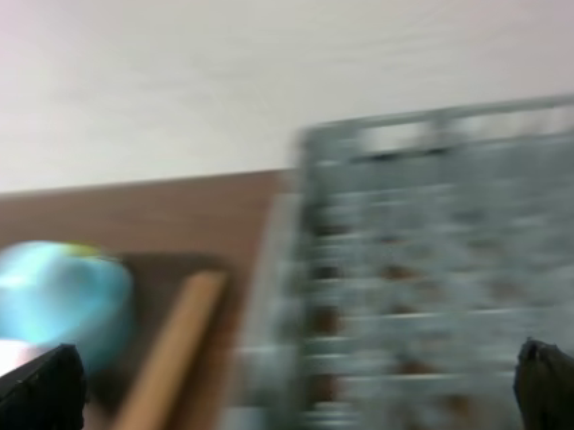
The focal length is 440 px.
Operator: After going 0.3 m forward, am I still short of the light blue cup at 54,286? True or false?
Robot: False.
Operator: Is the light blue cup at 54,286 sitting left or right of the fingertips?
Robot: Left.
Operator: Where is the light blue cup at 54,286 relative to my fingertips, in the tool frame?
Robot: Left by 0.180 m, down by 0.109 m, forward by 0.206 m.
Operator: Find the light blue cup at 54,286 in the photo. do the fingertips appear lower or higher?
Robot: Lower.
